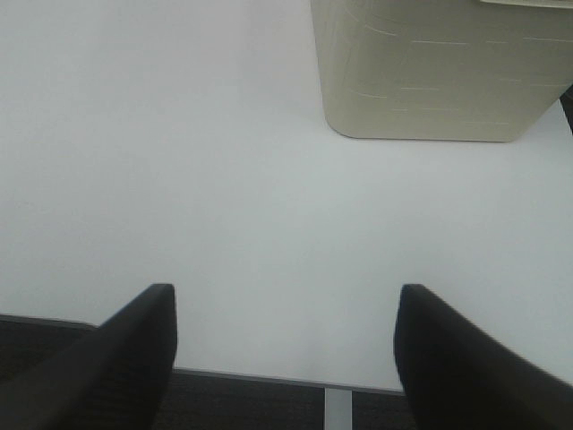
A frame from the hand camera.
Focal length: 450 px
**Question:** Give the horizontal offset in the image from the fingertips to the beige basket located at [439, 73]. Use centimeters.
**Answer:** 12.1 cm right.

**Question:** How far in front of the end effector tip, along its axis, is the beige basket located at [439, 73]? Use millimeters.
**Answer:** 251 mm.

